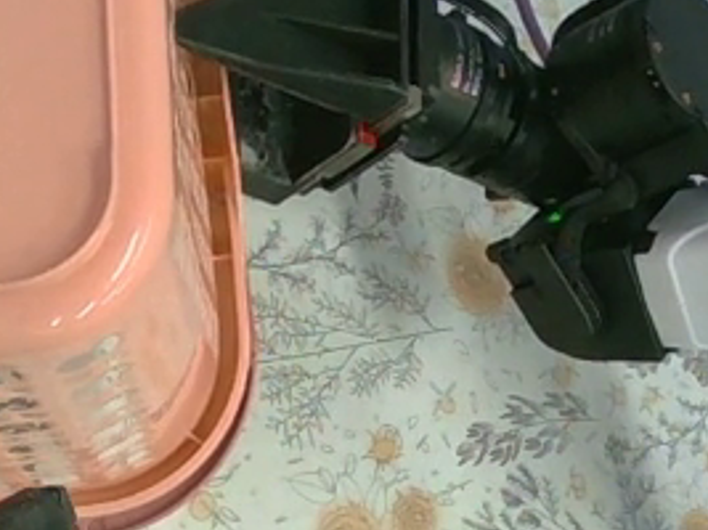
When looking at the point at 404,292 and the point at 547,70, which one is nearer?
the point at 547,70

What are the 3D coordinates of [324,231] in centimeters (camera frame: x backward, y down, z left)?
(-56.4, -1.5, 1.3)

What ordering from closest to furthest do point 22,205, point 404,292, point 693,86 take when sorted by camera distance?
point 22,205 → point 693,86 → point 404,292

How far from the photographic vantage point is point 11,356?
0.24 meters

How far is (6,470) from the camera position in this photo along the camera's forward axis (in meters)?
0.34

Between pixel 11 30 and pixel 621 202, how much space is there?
27.7 centimetres

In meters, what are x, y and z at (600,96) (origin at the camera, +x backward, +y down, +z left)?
(-0.438, -0.064, -0.095)

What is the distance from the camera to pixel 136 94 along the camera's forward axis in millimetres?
258

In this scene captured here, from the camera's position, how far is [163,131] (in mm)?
260

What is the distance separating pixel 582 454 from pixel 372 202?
0.18 meters

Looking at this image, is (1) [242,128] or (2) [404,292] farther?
(2) [404,292]

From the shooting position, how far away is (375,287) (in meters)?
0.57

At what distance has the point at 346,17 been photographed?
1.335 feet

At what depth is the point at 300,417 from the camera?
52.4 cm

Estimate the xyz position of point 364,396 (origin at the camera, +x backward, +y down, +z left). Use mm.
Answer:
(-550, 64, -6)

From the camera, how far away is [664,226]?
0.46 meters

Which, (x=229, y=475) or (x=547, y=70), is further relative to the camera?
(x=229, y=475)

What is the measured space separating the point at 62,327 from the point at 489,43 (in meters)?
0.27

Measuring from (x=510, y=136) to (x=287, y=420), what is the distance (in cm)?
16.4

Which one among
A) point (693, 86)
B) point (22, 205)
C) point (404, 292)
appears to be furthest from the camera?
point (404, 292)

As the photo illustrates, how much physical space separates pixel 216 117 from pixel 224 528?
0.18 metres

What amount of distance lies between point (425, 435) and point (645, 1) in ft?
0.79

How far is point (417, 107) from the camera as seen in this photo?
412mm
